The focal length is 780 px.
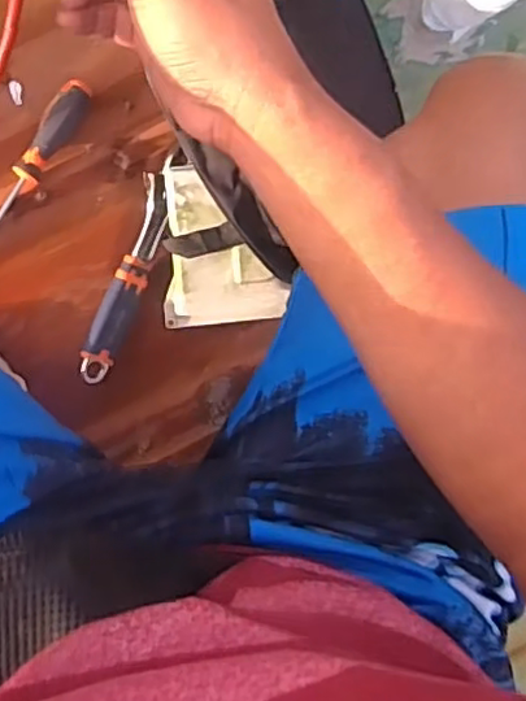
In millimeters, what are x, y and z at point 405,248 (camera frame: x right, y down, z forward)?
(60, -46, 356)

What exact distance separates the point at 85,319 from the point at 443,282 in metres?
0.46

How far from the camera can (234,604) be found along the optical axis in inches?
15.00

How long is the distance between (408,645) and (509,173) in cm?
30.6

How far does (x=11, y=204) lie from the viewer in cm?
70.1

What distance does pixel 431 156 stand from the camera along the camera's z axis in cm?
54.3

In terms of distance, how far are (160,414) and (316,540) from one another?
0.34 metres

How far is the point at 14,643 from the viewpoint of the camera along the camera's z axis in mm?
340

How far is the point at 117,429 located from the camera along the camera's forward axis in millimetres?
754

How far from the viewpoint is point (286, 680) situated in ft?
0.98

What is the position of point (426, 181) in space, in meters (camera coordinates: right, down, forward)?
(0.106, -0.116, 0.541)

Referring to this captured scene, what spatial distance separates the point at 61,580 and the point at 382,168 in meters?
0.23

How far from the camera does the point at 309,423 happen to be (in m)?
0.51

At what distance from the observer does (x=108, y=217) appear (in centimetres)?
75.6

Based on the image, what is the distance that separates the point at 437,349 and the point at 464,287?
3.0 centimetres

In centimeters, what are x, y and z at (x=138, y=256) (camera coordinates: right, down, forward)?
(-12.4, -9.4, 75.1)

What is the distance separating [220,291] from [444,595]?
13.68 inches

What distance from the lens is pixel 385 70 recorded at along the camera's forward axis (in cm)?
78.9
